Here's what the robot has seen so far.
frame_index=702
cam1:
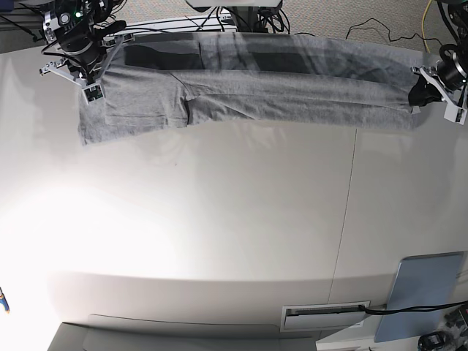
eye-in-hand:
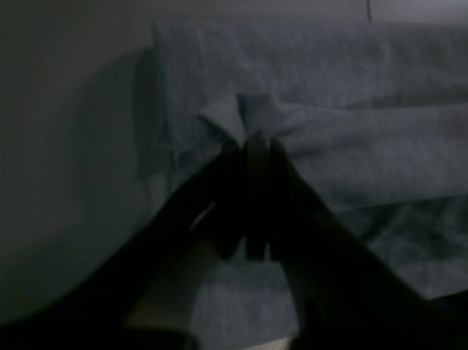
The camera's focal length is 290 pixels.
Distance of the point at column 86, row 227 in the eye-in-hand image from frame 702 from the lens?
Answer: 15.2 centimetres from the camera.
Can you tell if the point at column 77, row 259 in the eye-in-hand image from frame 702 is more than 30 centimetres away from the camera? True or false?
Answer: false
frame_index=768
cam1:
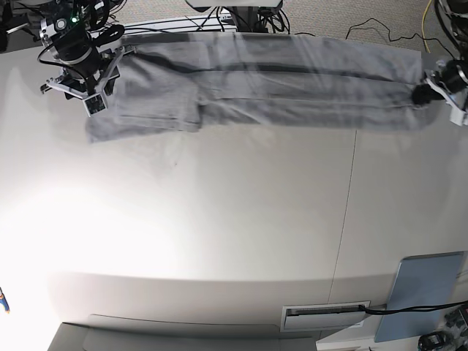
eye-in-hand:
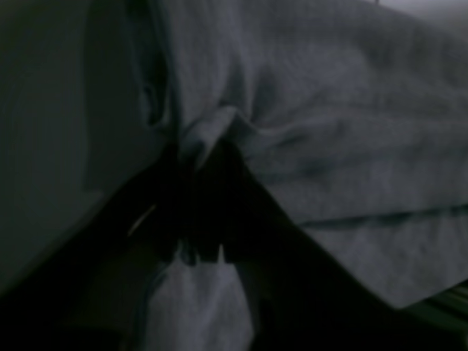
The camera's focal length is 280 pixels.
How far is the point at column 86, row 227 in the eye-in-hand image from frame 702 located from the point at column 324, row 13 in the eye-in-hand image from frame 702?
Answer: Somewhere around 18.6 centimetres.
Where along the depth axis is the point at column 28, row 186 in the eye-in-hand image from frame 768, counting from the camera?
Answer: That's 9.1 centimetres.
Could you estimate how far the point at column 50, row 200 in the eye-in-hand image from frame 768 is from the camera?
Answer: Somewhere near 9.5 centimetres.
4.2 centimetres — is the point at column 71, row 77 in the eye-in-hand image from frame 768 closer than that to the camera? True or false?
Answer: false
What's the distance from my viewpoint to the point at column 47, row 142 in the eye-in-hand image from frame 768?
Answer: I'd estimate 9.2 centimetres.
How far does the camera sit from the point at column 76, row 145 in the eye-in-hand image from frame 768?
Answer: Somewhere near 9.8 centimetres.
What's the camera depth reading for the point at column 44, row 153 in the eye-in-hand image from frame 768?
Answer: Looks like 9.2 centimetres.
